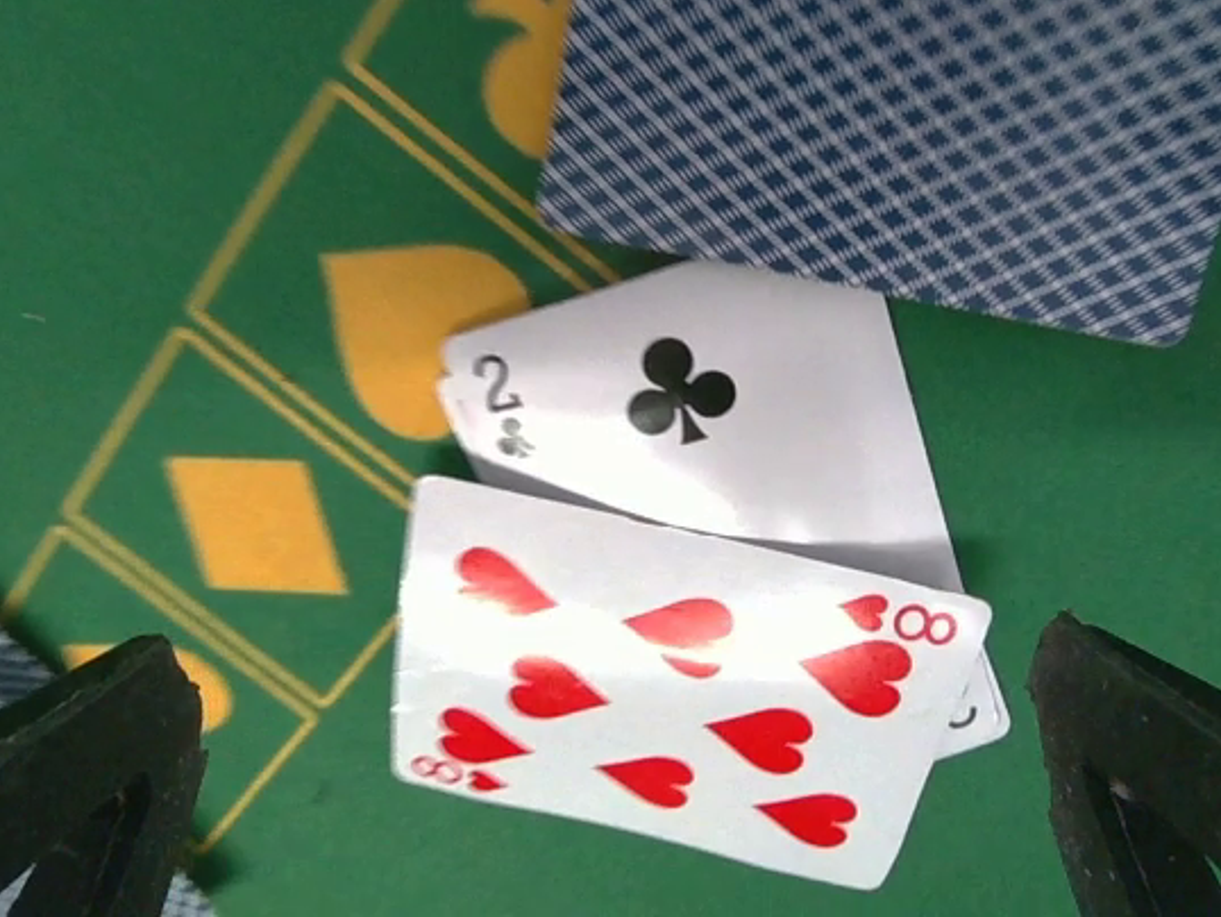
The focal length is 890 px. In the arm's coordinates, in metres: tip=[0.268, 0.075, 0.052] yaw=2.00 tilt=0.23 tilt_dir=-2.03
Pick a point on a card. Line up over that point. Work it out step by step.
Card: at (716, 695)
Spot straight below the gripper: (652, 531)
Gap right in the picture ≈ 0.009 m
Gap up in the picture ≈ -0.027 m
Picture right, in the arm's axes = (cos(yaw), sin(yaw)) = (cos(2.00), sin(2.00)) = (-0.416, 0.909)
Picture up, in the arm's axes = (-sin(yaw), cos(yaw)) = (-0.909, -0.416)
Move = gap right × picture right + gap up × picture up = 0.009 × (-0.416, 0.909) + (-0.027) × (-0.909, -0.416) = (0.021, 0.019) m
Target = tip + move = (0.268, 0.075) + (0.021, 0.019) = (0.289, 0.094) m
Length of the move = √(0.021² + 0.019²) = 0.028 m
Lined up before the move (within 0.02 m)? 0.028 ≥ 0.02, so no
